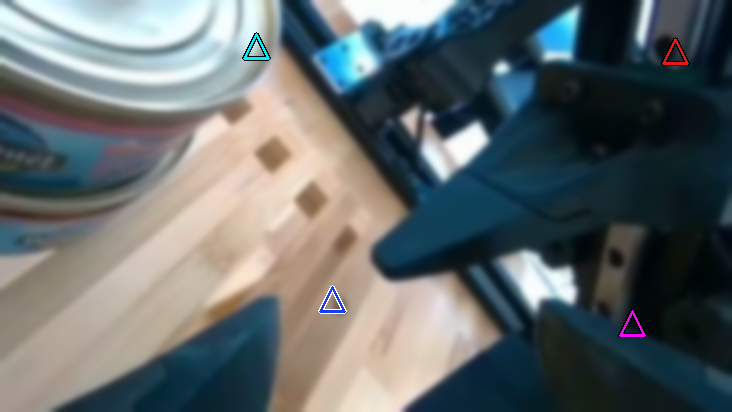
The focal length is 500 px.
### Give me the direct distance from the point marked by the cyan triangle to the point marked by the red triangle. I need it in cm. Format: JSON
{"value_cm": 10.9}

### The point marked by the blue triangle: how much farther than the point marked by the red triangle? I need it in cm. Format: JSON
{"value_cm": 7.2}

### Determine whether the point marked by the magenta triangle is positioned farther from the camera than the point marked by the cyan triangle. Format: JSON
{"value": true}

